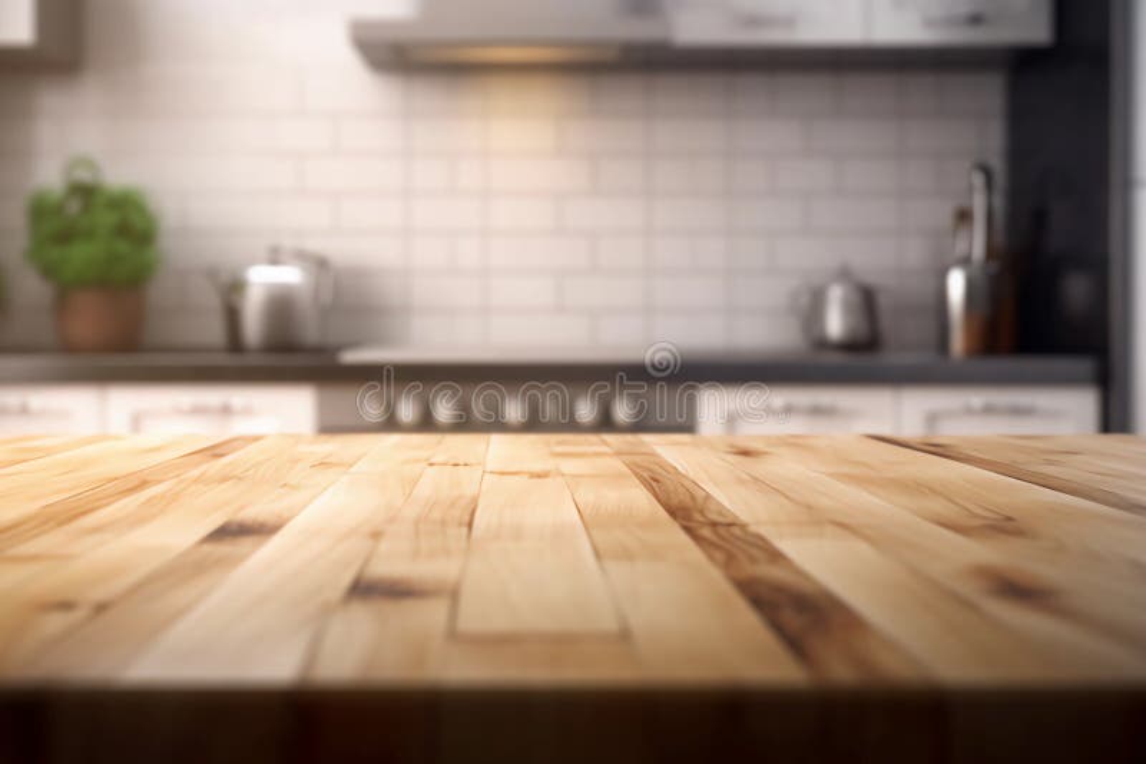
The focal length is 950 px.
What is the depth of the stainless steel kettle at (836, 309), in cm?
247.3
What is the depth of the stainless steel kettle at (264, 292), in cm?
231.6
